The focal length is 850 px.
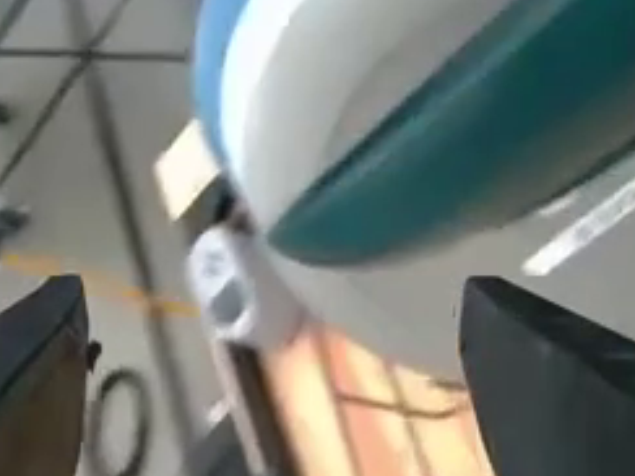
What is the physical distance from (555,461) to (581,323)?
15 mm

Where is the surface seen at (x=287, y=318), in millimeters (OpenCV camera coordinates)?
(-26, 63, 679)

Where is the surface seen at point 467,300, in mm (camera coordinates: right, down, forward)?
(18, 8, 110)

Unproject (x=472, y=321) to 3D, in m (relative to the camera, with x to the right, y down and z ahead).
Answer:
(0.019, 0.010, 0.108)

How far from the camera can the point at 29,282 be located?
2.736m

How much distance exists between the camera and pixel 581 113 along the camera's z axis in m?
0.139

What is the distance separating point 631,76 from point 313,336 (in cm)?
54.6

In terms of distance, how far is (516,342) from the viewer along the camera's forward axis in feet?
0.314

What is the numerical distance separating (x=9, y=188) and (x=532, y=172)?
315.1 centimetres

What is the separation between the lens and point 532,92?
0.444 ft

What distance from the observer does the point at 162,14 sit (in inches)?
99.00

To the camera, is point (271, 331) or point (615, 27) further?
point (271, 331)

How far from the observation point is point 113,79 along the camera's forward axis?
8.709 ft

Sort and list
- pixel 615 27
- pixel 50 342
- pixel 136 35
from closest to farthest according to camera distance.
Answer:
pixel 50 342, pixel 615 27, pixel 136 35

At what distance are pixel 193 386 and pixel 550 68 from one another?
6.358 ft

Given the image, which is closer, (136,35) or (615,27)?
(615,27)

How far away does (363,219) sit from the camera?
15.9 cm

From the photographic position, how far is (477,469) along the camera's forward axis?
0.548 metres

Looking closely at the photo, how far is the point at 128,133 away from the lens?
249.9cm

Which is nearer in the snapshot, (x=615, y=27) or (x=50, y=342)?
(x=50, y=342)

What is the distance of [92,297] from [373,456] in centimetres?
195.3

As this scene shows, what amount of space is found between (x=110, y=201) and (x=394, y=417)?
2.014 meters

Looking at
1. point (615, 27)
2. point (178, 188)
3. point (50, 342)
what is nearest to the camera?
point (50, 342)
